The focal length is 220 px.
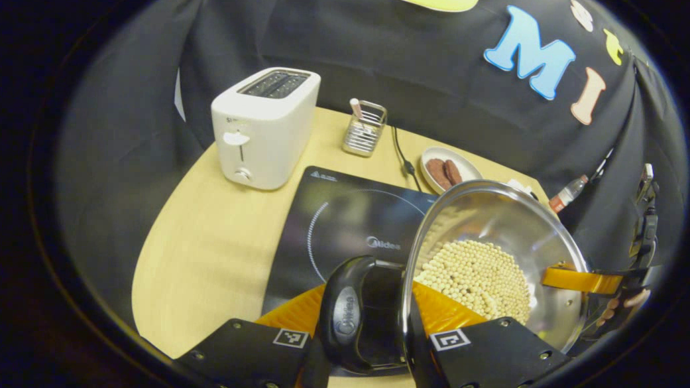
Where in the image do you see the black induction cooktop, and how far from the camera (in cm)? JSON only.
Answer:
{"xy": [340, 223], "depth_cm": 29.5}

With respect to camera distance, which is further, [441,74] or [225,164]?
[441,74]

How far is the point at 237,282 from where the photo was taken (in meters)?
0.247

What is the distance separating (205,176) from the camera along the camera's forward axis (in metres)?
0.353

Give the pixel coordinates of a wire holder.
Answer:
[364,129]

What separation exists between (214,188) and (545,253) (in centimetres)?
55.2

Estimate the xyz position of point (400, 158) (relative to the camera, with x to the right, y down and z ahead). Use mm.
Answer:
(144, -106, 531)

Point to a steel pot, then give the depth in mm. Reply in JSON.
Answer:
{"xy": [499, 230], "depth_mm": 213}

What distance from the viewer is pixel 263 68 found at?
51.3 centimetres

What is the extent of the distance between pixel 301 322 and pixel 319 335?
1.3 centimetres

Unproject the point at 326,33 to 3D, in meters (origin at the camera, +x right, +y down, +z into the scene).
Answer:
(-0.071, -0.489, 0.417)

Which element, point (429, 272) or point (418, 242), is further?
point (429, 272)

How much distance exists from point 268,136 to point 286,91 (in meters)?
0.096

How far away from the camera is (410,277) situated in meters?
0.115

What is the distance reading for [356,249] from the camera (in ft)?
0.898

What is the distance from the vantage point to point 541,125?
0.519m

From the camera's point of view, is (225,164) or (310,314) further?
(225,164)

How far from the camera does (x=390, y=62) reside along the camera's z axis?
1.565ft

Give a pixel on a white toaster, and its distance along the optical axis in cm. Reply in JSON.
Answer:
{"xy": [264, 127], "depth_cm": 25.5}

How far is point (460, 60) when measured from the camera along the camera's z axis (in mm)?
425

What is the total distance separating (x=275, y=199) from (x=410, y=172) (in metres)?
0.302
